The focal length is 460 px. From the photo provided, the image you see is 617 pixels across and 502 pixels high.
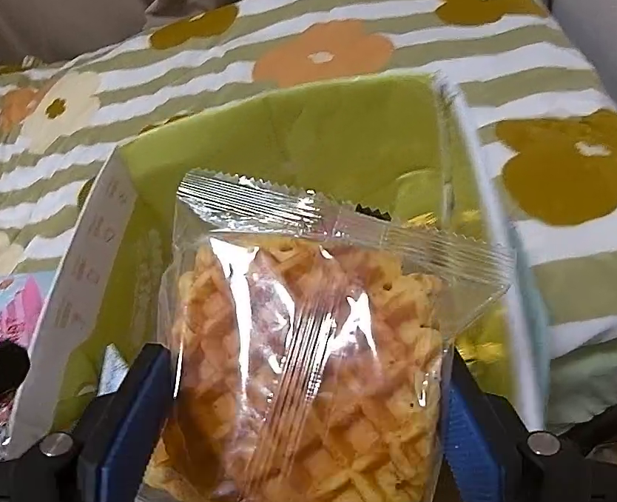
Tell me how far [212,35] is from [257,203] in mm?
1069

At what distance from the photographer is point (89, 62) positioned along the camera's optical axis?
115.1 centimetres

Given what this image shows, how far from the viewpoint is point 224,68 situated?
0.945 m

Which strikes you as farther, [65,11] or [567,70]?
[65,11]

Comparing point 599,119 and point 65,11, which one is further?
point 65,11

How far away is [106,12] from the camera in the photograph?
1271 mm

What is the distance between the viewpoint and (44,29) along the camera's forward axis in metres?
1.320

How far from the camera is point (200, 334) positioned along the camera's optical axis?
0.113 meters

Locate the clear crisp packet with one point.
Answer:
(310, 383)

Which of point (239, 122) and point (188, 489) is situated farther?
point (239, 122)

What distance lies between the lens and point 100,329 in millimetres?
277

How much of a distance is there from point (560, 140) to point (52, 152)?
1048 mm

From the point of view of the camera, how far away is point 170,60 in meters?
1.037

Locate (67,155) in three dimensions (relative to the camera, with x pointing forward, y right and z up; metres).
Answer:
(0.919, -0.548, 0.214)

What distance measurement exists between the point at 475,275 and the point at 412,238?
20 millimetres

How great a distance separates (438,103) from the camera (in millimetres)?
282

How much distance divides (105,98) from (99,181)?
2.859 feet

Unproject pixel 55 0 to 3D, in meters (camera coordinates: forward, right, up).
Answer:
(1.215, -0.871, 0.857)
